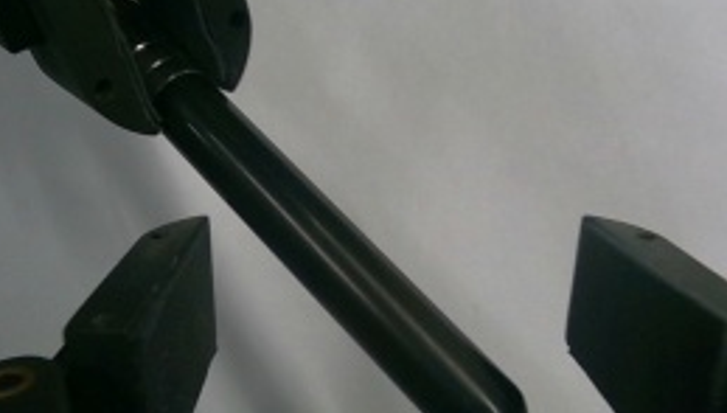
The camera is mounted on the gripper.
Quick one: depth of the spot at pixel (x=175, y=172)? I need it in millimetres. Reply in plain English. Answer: Judging by eye, the spot at pixel (x=175, y=172) is 162mm from the camera.
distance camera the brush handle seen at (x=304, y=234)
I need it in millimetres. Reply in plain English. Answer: The distance between the lens and the brush handle seen at (x=304, y=234) is 92mm.
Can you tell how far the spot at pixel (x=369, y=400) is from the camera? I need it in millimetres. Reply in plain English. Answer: The scene depth at the spot at pixel (x=369, y=400) is 148mm.
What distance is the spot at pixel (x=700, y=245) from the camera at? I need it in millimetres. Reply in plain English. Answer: The scene depth at the spot at pixel (x=700, y=245) is 172mm.
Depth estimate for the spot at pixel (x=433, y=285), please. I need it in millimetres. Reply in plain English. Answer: The scene depth at the spot at pixel (x=433, y=285) is 160mm.
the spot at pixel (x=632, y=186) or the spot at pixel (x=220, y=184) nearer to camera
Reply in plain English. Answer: Comparing the spot at pixel (x=632, y=186) with the spot at pixel (x=220, y=184), the nearer to the camera is the spot at pixel (x=220, y=184).
